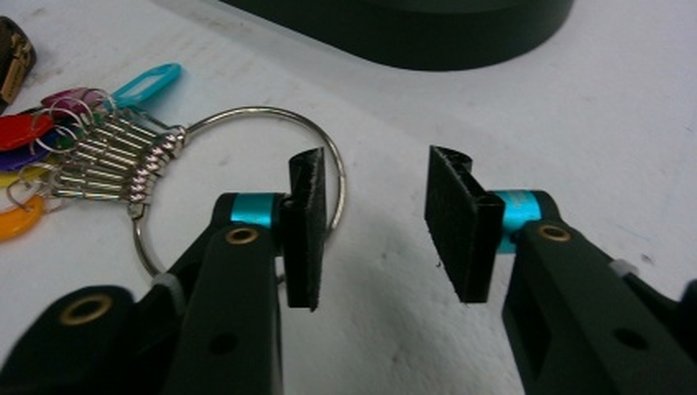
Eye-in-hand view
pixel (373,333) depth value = 11.1cm
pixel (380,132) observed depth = 15.4cm
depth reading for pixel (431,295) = 11.6cm
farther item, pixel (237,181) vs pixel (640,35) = Pixel (640,35)
